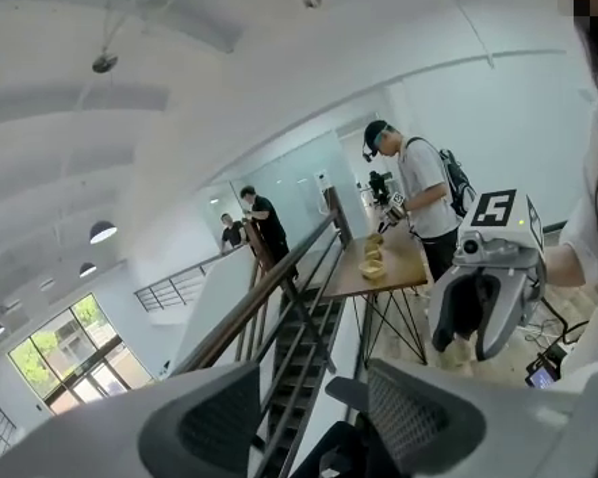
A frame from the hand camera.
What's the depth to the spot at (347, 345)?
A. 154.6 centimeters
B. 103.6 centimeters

A

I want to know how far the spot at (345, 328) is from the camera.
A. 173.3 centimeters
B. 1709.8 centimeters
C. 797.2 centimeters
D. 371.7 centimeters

A

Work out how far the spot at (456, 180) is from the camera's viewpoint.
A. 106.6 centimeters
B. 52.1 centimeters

A

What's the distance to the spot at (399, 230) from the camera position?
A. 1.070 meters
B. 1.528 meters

B

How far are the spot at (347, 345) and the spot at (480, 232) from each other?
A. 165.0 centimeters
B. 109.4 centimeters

A

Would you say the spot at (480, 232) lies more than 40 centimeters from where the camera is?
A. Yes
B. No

B

